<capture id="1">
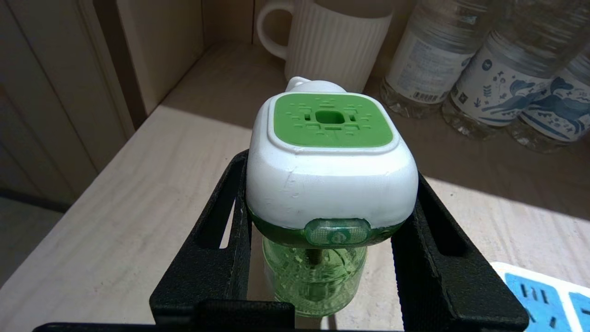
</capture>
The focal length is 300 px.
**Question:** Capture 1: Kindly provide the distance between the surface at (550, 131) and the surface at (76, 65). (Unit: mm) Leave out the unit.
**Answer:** 686

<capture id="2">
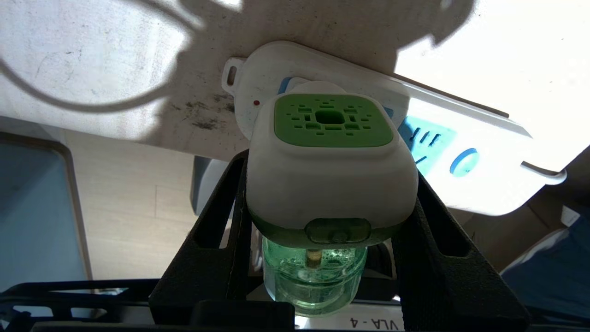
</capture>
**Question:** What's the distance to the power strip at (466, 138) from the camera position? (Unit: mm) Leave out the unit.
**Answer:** 175

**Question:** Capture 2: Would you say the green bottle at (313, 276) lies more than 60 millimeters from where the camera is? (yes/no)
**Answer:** Yes.

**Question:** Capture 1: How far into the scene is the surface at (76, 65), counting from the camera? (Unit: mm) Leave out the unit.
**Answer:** 512

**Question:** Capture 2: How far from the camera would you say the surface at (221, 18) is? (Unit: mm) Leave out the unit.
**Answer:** 142

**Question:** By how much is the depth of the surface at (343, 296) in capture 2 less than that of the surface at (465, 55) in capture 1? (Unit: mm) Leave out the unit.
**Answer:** 138

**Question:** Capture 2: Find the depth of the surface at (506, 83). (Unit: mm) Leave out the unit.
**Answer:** 170

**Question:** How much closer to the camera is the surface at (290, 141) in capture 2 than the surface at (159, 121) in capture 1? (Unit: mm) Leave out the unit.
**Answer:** 177

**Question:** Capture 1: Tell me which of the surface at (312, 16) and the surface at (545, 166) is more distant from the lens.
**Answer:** surface at (545, 166)

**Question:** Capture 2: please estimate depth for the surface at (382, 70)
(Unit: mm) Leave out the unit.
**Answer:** 164

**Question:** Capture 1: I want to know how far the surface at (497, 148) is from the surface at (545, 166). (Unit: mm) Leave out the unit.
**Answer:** 50

